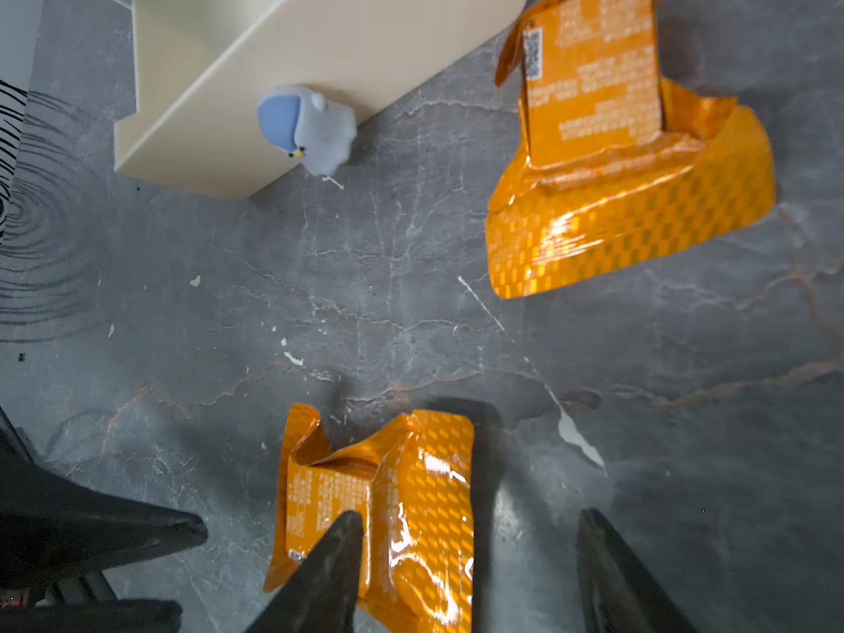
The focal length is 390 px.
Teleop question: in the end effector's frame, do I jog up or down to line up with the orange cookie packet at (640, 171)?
Up.
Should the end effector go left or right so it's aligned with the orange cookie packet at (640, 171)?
Right.
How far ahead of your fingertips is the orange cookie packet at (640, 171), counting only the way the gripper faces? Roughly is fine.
3cm.
